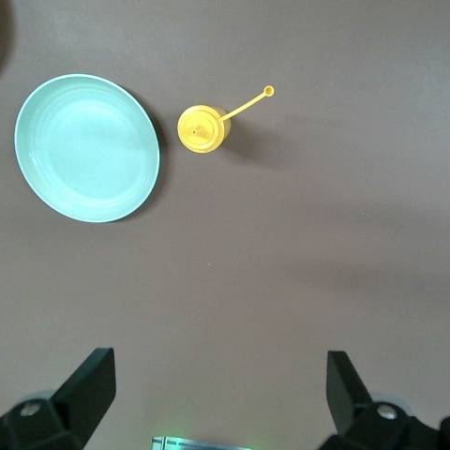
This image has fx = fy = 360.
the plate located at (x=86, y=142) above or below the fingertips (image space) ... above
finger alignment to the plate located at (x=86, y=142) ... 21.2 centimetres left, 13.6 centimetres up
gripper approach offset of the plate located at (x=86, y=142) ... 36.3 centimetres
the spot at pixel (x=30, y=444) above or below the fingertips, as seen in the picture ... below
